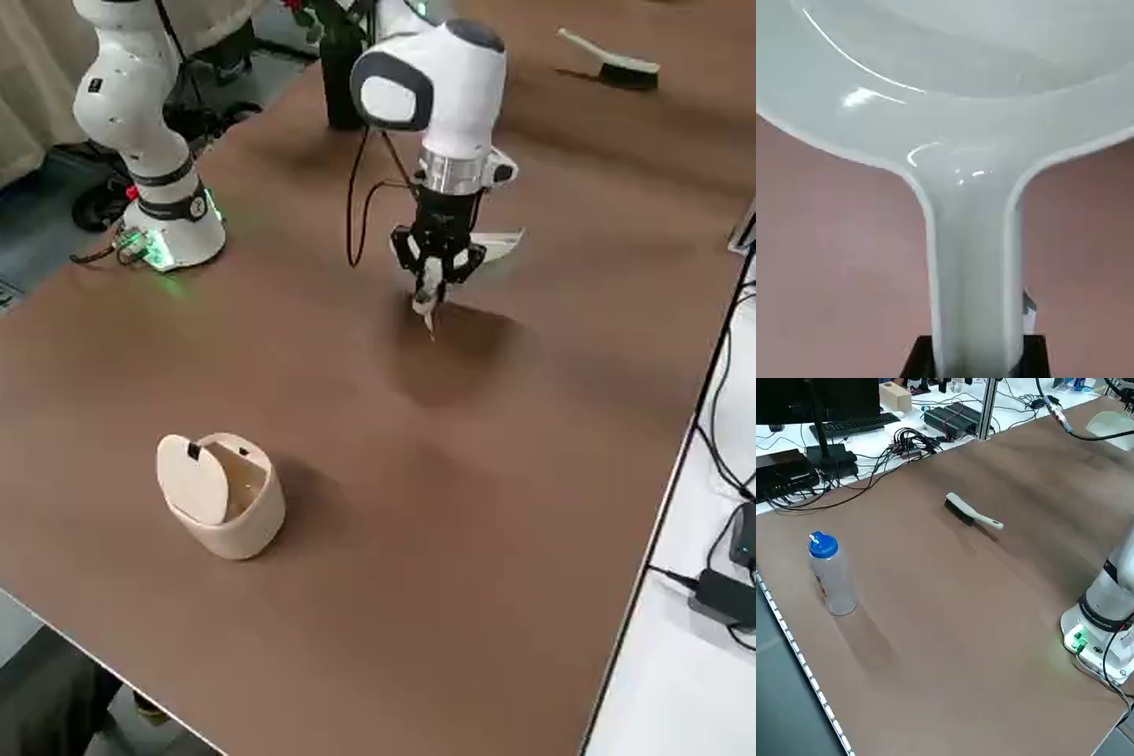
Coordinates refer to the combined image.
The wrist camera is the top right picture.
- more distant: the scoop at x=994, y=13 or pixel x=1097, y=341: pixel x=1097, y=341
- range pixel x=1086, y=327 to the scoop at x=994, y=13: 24.9 cm
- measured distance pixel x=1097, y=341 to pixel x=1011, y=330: 24.0 cm
